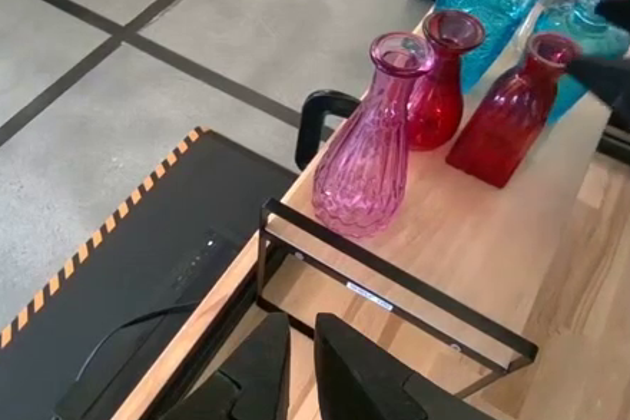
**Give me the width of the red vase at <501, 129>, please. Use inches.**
I'd estimate 1.8 in.

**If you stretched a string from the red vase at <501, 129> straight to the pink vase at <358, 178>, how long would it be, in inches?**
Roughly 4.9 in.

